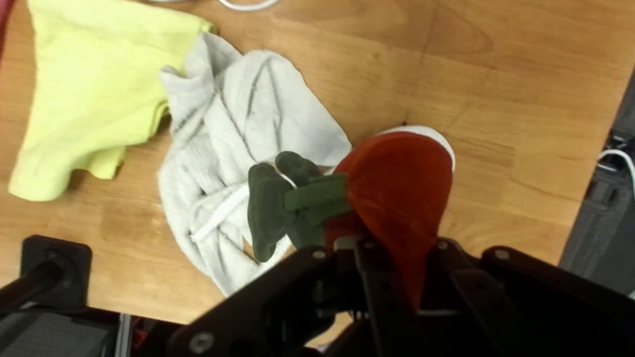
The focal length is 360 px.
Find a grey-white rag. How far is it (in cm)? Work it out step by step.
Position in the image: (233, 139)
Edge pixels: (163, 209), (311, 91)
Apparent span = √((311 - 163)² + (209 - 91)²) = 189 px
Actual span ≈ 20.4 cm
Depth = focal length · actual span / apparent span = 360 · 20.4 / 189 = 38.9 cm
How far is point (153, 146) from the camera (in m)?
0.415
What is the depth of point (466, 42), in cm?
39.0
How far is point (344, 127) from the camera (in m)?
0.410
